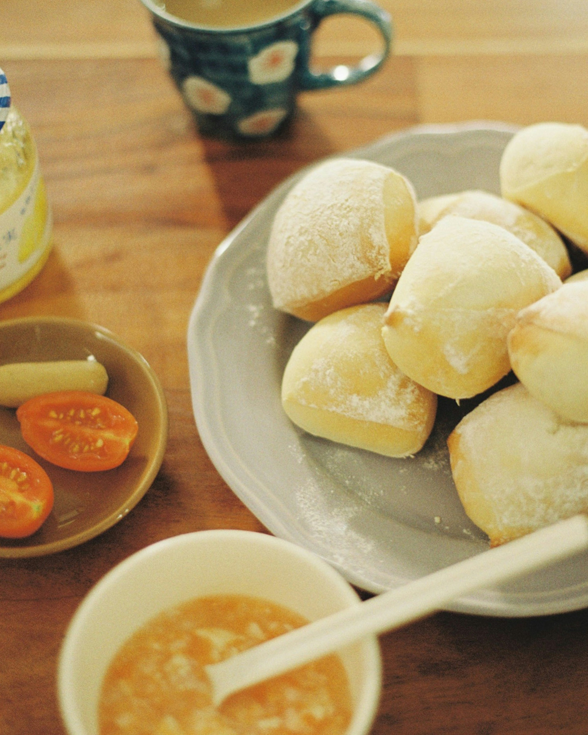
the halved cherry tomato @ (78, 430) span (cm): 4
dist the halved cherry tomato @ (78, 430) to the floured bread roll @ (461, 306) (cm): 13
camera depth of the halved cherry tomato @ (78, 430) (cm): 35
